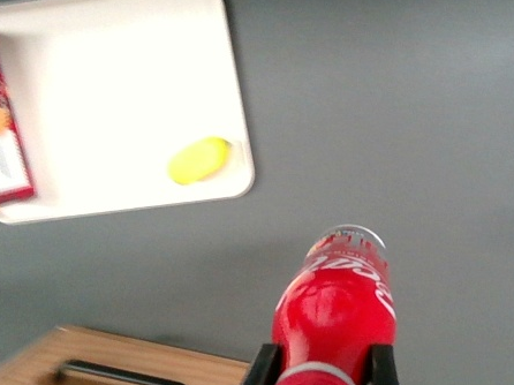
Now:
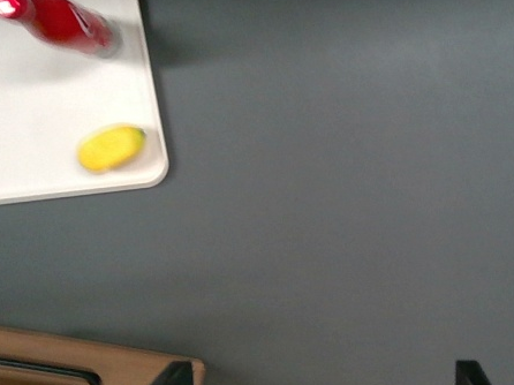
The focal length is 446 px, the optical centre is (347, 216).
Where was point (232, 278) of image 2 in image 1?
hidden
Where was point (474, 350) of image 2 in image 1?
out of view
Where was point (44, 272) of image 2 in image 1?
[136, 281]
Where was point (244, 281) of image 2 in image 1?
hidden
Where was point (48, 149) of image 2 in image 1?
[139, 161]
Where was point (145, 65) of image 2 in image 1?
[232, 73]
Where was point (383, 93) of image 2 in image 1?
[478, 95]
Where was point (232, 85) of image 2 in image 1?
[318, 92]
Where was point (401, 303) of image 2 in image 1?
[492, 317]
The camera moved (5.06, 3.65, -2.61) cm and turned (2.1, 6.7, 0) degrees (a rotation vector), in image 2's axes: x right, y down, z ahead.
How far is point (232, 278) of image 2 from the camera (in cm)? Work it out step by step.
In image 1: hidden, so can't triangulate
Depth ≈ 63.9 cm
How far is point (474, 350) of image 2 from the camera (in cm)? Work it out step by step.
In image 1: out of view, so can't triangulate
Depth ≈ 70.4 cm
